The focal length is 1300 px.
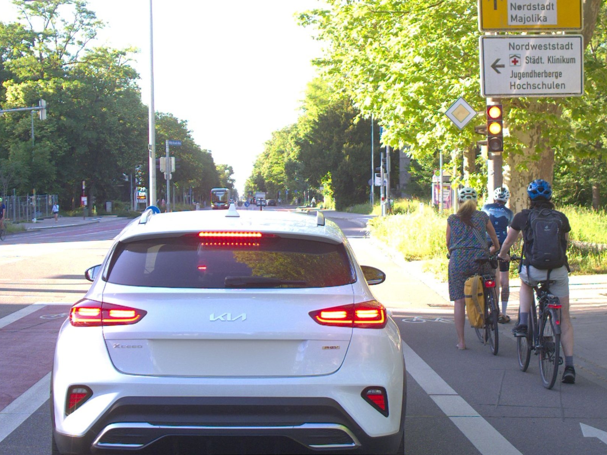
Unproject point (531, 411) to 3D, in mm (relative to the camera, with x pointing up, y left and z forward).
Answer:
(-1391, -1732, 9879)

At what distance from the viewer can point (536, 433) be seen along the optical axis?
898 cm

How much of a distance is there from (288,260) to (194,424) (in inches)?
37.6

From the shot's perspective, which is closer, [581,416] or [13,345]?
[581,416]

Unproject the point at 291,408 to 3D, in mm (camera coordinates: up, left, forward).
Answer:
(-846, 56, 6099)

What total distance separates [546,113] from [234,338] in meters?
20.4

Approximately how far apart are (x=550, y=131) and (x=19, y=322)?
13.0 meters

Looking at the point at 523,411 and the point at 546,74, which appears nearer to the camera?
the point at 523,411

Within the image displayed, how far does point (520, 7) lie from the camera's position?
22.2 metres

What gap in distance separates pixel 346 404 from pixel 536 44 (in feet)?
55.6

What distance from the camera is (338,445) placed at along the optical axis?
241 inches

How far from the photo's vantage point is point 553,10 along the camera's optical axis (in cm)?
2226

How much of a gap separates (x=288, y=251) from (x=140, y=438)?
1.18 meters

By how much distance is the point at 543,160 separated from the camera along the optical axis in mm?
25235

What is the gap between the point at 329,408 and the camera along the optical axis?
6.08 m

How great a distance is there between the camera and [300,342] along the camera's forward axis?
20.1 feet

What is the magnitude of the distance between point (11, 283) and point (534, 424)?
15.6 m

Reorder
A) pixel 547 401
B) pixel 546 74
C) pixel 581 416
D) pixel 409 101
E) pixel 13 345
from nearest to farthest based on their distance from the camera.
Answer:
pixel 581 416, pixel 547 401, pixel 13 345, pixel 546 74, pixel 409 101

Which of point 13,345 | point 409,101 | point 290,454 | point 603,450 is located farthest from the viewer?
point 409,101

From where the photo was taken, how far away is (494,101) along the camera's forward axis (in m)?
24.3

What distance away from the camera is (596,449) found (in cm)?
837

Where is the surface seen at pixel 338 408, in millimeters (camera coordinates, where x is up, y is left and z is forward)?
(-839, -164, 6057)
